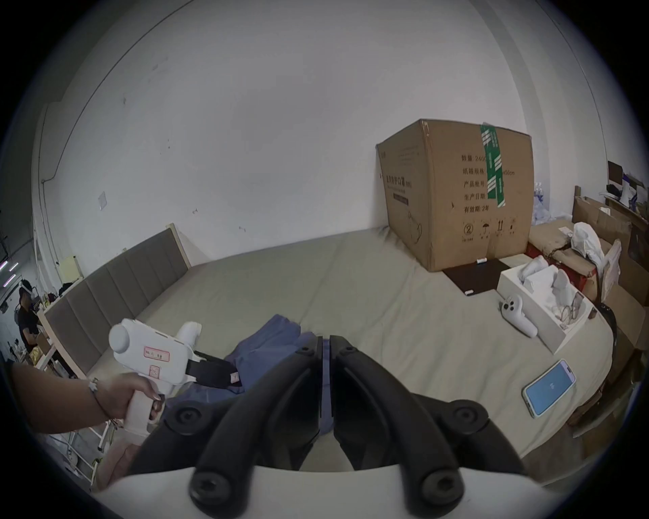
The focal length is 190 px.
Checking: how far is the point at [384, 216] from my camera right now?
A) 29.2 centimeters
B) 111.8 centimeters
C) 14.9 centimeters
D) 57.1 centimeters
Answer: B) 111.8 centimeters
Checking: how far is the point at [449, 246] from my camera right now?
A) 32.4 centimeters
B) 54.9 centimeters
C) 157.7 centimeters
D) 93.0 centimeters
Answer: B) 54.9 centimeters
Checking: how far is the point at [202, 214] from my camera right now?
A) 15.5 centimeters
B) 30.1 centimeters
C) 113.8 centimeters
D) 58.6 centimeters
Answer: C) 113.8 centimeters
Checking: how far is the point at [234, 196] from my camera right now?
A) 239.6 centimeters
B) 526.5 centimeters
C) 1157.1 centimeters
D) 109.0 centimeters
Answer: D) 109.0 centimeters
